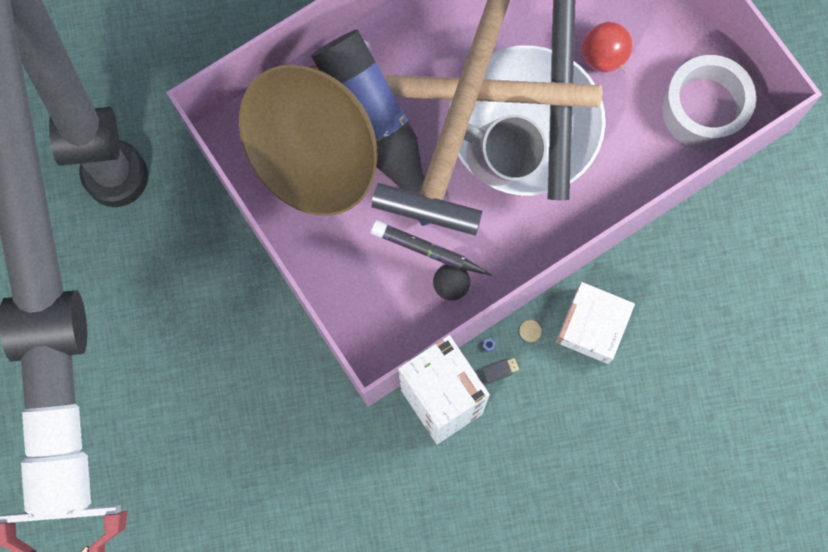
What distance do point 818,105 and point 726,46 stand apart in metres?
0.130

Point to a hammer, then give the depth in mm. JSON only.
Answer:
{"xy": [450, 141], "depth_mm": 1462}

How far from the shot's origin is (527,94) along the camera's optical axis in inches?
60.57

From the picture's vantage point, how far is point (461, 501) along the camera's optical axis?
5.151 ft

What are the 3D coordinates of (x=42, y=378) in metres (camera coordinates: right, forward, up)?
(-0.317, 1.195, -0.087)

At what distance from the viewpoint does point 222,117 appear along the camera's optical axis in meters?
1.661

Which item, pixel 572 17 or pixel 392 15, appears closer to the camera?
pixel 572 17

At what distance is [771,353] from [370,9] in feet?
2.028

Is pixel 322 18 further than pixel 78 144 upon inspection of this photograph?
Yes

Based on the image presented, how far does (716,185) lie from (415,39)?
39.7cm

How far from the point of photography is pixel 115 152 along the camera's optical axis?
1.490m

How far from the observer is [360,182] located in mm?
1561

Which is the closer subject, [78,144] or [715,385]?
[78,144]

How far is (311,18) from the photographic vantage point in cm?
159.1

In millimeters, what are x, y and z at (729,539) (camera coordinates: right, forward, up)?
(351, 1559, -293)

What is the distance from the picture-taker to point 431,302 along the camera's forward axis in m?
1.614

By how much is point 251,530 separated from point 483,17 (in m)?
0.630

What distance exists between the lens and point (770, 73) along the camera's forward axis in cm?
161.4

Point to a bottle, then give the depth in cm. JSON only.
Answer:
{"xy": [379, 107], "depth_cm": 155.2}
